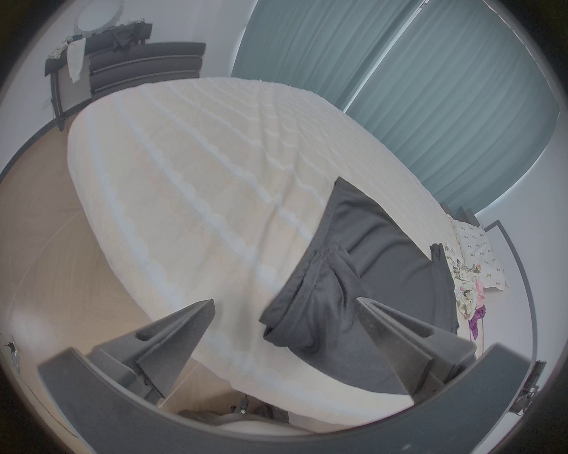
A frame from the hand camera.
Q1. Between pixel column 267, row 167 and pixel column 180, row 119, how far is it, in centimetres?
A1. 20.1 centimetres

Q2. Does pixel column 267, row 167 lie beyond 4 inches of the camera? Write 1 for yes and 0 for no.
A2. 1

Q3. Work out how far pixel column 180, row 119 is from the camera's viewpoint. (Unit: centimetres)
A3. 21.9 centimetres

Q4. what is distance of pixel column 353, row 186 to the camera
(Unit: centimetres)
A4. 29.4 centimetres

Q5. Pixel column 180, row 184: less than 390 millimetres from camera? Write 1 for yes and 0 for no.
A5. 1

